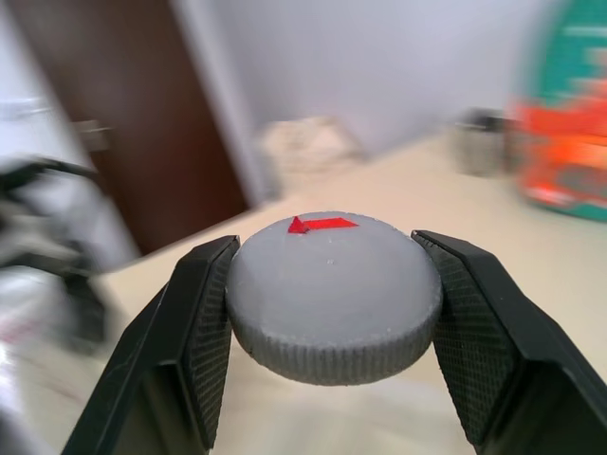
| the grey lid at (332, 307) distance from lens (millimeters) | 74 |
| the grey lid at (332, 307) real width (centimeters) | 4 |
